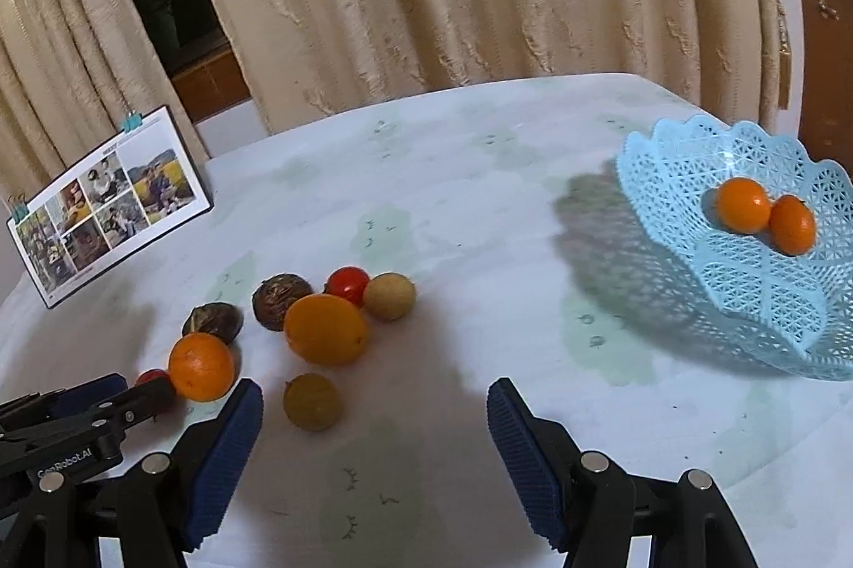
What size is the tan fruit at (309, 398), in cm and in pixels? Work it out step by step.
Actual span ≈ 2.7 cm
Edge pixels: (296, 376), (327, 428)
Span in pixels = sqrt((327 - 296)^2 + (428 - 376)^2) = 61 px
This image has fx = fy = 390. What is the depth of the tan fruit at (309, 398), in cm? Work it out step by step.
Distance from the camera = focal length * actual span / span in pixels = 390 * 2.7 / 61 = 17.3 cm
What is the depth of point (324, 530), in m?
0.135
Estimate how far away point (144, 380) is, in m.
0.201
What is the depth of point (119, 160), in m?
0.376
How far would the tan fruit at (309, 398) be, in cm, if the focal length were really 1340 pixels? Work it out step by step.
Distance from the camera = focal length * actual span / span in pixels = 1340 * 2.7 / 61 = 59.3 cm
